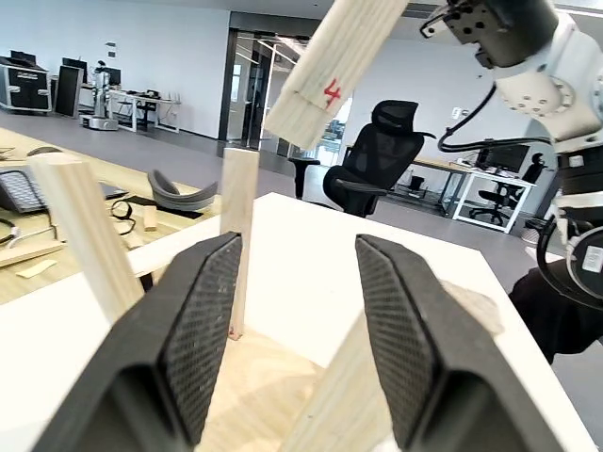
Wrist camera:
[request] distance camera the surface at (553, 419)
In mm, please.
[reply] 321 mm.
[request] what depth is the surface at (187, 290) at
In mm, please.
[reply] 62 mm.
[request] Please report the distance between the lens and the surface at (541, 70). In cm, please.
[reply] 23.3 cm.
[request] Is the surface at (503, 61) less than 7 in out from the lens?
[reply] No.
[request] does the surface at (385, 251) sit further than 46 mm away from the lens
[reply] Yes.
